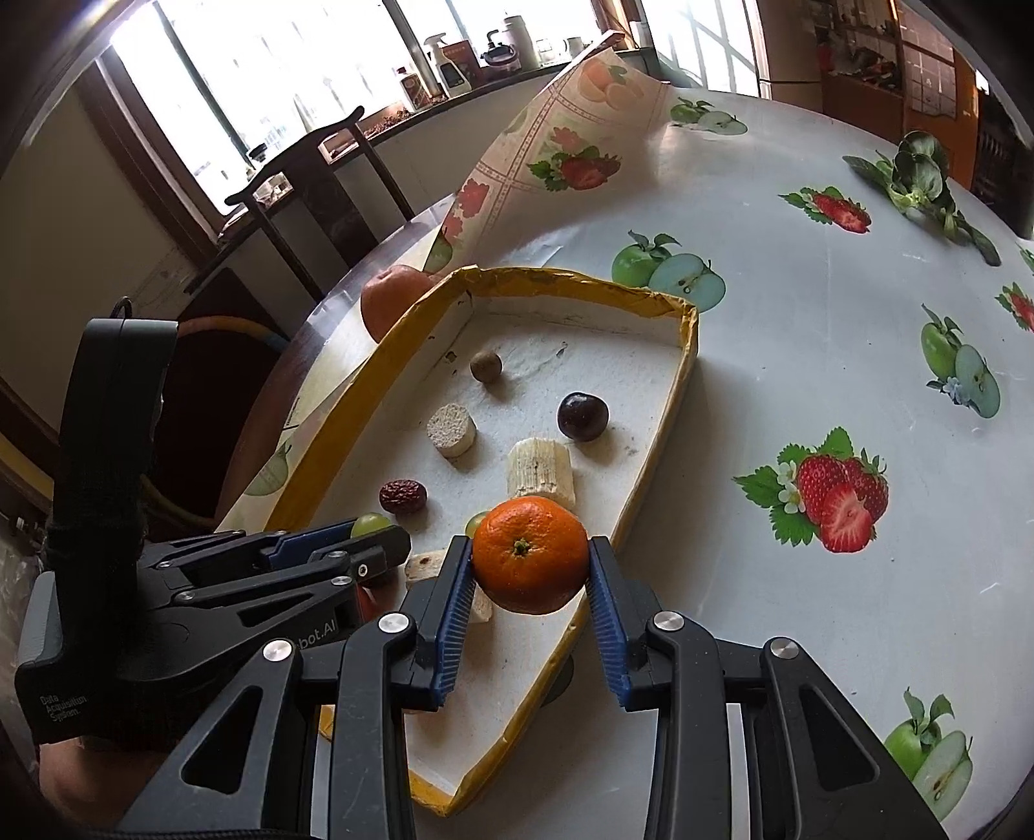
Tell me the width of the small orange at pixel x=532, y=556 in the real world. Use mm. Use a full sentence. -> The physical width of the small orange at pixel x=532, y=556 comes out to 32 mm.
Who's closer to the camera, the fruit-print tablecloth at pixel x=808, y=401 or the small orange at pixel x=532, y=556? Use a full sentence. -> Out of the fruit-print tablecloth at pixel x=808, y=401 and the small orange at pixel x=532, y=556, closest to the camera is the small orange.
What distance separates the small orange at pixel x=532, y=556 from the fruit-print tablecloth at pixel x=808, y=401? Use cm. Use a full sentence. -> A straight line from the small orange at pixel x=532, y=556 to the fruit-print tablecloth at pixel x=808, y=401 would be 19.7 cm long.
